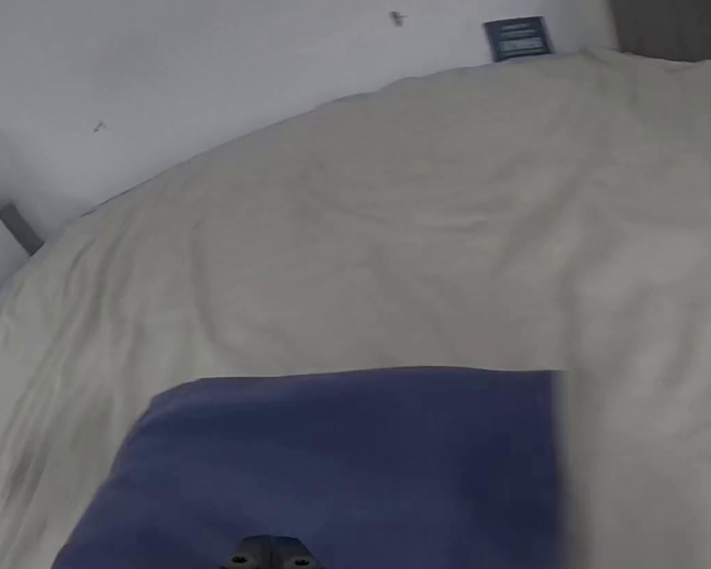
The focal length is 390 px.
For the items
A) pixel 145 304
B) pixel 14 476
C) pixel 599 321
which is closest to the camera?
pixel 599 321

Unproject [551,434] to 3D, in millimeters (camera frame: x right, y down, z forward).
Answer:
(89, 60, 152)

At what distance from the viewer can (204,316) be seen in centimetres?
33.6

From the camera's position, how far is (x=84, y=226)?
96.5 cm

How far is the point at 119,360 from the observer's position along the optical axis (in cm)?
32.5

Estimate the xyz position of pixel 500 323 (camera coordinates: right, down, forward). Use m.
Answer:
(0.091, 0.021, 0.236)

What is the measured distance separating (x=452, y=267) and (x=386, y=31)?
3.075 feet

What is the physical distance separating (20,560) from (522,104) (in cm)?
79.4

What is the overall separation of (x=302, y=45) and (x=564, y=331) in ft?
3.431

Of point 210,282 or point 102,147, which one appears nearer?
point 210,282

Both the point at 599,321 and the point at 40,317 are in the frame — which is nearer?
the point at 599,321

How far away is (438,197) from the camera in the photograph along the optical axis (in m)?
0.370

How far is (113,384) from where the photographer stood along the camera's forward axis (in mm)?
299

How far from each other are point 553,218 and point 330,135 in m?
0.476

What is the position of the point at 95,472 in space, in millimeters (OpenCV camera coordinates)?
(-192, 136, 221)

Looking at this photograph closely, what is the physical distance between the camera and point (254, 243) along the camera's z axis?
415mm

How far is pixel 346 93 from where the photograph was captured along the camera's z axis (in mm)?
1047

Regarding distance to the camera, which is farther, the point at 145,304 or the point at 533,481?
the point at 145,304

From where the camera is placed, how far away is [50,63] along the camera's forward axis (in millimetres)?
920

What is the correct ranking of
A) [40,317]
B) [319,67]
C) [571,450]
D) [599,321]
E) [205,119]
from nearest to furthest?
[571,450] < [599,321] < [40,317] < [319,67] < [205,119]

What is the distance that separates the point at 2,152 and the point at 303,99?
4.001 feet

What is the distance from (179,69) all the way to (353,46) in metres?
0.503

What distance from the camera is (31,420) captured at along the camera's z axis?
0.296m
